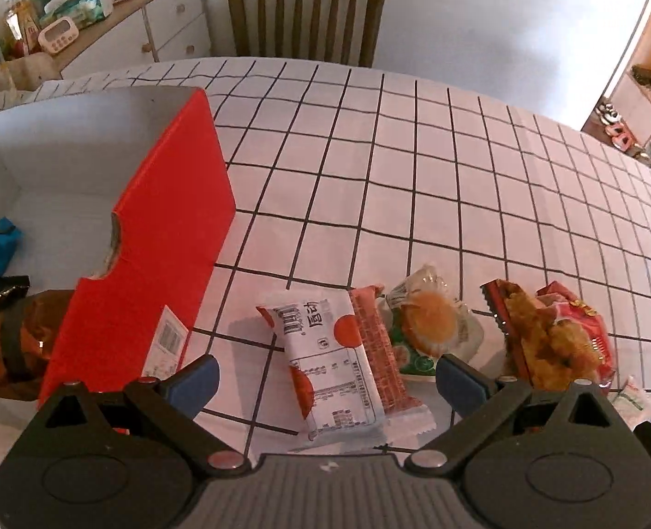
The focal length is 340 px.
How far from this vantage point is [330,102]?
12.11 inches

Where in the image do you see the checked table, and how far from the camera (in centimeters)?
(424, 176), 26.4 centimeters

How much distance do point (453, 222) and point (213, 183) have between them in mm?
168

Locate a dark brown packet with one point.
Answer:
(14,337)

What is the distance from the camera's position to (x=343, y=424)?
146 millimetres

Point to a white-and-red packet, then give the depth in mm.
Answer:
[337, 360], 162 mm

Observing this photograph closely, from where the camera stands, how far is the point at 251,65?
1.129 feet

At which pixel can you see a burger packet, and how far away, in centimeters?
[429, 323], 17.1 centimeters

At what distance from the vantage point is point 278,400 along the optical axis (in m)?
0.178

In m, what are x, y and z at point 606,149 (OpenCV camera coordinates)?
(0.363, -0.153, 0.319)

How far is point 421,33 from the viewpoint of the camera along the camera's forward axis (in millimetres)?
769

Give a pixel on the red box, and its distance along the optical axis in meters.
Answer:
(147, 263), 0.137 meters

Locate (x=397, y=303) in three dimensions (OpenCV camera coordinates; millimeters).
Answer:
(39, 21, 183)

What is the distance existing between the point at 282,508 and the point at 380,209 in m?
0.220

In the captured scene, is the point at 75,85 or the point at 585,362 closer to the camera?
the point at 585,362

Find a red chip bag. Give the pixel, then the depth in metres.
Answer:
(558,333), 0.138 metres

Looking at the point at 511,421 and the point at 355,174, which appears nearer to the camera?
the point at 511,421

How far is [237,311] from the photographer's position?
8.00 inches

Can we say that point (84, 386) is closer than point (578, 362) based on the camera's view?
Yes

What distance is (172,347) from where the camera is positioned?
0.560 ft

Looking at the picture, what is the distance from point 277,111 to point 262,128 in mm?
27

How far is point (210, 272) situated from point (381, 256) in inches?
4.37

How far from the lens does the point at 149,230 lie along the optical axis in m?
0.134
